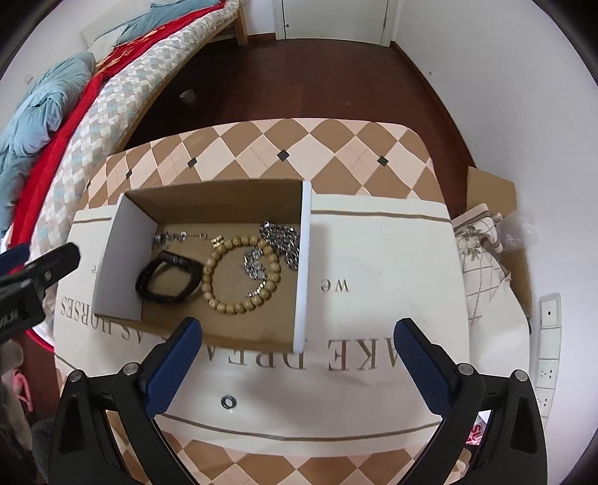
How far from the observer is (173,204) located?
0.642ft

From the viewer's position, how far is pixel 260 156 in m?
0.259

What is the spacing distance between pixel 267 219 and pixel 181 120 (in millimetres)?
1128

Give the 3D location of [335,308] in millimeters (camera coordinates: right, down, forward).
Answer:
(34, 50, 202)

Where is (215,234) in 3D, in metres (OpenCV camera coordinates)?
(-0.085, -0.019, 0.228)

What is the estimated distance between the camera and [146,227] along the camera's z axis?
8.31 inches

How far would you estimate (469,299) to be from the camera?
0.432m

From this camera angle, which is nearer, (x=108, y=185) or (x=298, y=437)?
(x=298, y=437)

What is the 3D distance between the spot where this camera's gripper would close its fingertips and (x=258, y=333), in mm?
83

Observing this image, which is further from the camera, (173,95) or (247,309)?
(173,95)

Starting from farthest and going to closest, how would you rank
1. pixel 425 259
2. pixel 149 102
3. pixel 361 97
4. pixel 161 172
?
pixel 361 97 > pixel 149 102 > pixel 161 172 > pixel 425 259

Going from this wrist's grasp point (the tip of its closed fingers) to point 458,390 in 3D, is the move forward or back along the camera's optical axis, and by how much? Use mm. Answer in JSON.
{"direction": "back", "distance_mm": 76}

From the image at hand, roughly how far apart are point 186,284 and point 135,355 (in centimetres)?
10.7

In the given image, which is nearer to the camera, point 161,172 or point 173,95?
point 161,172

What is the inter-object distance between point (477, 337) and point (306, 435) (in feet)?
1.585

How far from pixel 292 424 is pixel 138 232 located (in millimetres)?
242

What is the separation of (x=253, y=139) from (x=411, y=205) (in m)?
0.209

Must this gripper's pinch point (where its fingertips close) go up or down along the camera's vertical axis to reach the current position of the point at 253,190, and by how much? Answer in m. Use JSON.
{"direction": "up", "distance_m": 0.087}

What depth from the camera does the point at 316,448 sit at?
0.158 metres

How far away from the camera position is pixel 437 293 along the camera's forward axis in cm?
20.1

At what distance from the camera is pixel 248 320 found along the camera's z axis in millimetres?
200

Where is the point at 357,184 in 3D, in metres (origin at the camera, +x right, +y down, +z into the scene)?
(0.067, -0.077, 0.242)

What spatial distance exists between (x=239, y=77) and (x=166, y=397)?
59.27 inches

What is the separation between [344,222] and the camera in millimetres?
228

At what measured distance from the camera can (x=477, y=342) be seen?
39.6 cm

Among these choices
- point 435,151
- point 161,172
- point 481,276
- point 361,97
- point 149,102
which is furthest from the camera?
point 361,97

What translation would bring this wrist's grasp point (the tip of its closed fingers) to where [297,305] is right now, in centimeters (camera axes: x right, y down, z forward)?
(-0.1, -0.6, 0.4)
